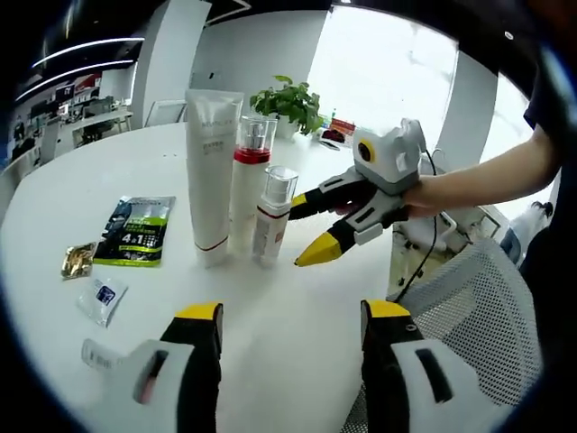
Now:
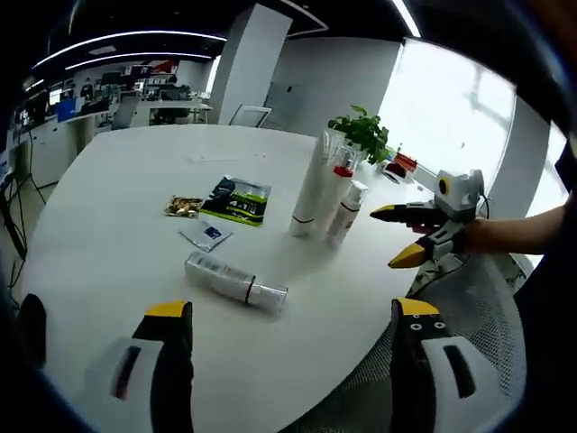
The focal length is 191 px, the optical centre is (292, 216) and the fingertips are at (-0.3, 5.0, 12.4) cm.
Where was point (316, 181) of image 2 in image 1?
[205, 184]
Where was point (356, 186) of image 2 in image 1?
[275, 177]
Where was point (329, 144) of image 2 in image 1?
[216, 120]
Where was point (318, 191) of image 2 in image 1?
[215, 198]
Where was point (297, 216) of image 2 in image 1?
[198, 241]
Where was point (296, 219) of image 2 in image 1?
[198, 246]
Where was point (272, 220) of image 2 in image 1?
[176, 250]
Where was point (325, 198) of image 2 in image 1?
[236, 203]
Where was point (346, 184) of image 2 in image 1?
[261, 175]
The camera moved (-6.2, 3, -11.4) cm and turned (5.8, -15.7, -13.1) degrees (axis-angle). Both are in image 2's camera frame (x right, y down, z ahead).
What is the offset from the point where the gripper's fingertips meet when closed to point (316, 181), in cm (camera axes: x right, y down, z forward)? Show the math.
Match in image 1: (205, 184)
Lens distortion: too large to triangulate
Depth ≈ 28.3 cm
Right of the camera = (x - centre x) * depth / focal length = (316 - 292) * 28.3 / 191 = 3.6 cm
Down from the camera = (y - centre y) * depth / focal length = (181 - 216) * 28.3 / 191 = -5.2 cm
From the fingertips = (right, down, depth) - fingertips = (3.6, -5.2, 28.3) - (-0.3, 5.0, 12.4) = (3.9, -10.2, 15.9) cm
Between the fingers? no
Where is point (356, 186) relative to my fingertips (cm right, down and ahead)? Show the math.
Match in image 1: (275, 177)
Lens distortion: too large to triangulate
Depth ≈ 28.5 cm
Right of the camera ≈ 10.0 cm
Down from the camera ≈ -4.7 cm
From the fingertips = (right, down, depth) - fingertips = (10.0, -4.7, 28.5) - (-0.3, 5.0, 12.4) = (10.3, -9.7, 16.1) cm
Between the fingers? no
